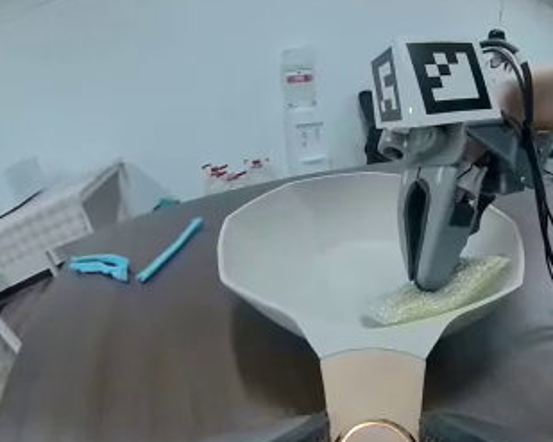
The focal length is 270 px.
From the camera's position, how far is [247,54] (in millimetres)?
2283

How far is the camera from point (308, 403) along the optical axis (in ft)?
0.60

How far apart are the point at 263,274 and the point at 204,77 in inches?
96.40

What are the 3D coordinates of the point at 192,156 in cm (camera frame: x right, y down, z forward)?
(-71.7, -54.9, 243.9)

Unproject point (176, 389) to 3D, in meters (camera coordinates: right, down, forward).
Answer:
(-0.102, 0.146, 0.227)

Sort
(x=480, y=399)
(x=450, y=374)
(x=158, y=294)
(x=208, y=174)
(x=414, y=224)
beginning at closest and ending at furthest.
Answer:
(x=480, y=399) < (x=450, y=374) < (x=414, y=224) < (x=158, y=294) < (x=208, y=174)

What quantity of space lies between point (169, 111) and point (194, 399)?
8.101 feet

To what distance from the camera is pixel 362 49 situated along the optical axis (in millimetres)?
2444

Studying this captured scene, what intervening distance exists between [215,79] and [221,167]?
72.1cm

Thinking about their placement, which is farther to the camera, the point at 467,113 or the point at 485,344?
the point at 485,344

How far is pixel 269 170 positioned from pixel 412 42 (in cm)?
220.8

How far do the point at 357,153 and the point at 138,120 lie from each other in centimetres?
196.7

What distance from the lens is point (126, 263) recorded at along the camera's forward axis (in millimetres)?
439

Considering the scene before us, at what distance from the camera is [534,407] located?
112mm

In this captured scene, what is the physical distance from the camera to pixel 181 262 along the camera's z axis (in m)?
0.44

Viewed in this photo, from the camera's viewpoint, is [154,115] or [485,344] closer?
[485,344]

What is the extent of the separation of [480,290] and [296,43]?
268.9 cm

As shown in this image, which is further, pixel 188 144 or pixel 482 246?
pixel 188 144

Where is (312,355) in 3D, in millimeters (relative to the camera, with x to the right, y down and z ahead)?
(27, 121, 226)

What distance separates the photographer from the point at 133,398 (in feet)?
0.74

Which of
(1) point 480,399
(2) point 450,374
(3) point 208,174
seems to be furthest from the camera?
(3) point 208,174

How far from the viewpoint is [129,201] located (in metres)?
2.43

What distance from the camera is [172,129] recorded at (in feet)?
7.70
